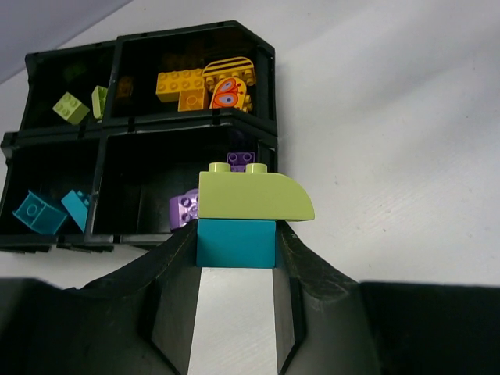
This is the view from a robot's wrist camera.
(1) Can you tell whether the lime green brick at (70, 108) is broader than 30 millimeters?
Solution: yep
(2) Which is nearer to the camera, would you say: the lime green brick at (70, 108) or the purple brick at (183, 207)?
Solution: The purple brick is closer.
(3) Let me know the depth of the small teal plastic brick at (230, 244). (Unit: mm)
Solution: Around 122 millimeters.
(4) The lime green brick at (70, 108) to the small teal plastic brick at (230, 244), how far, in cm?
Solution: Around 39.8 centimeters, point to point.
